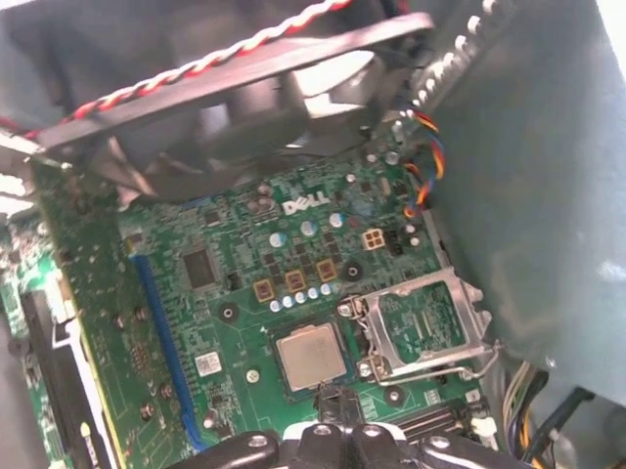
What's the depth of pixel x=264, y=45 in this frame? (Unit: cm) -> 8.0 cm
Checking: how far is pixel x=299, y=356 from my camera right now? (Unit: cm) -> 21.6 cm
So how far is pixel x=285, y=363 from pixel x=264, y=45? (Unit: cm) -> 17.5 cm
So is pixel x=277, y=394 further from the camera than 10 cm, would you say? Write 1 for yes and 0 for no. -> 1
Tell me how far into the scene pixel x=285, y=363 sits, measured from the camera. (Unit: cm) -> 21.6 cm
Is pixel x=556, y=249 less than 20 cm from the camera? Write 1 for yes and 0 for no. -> 1
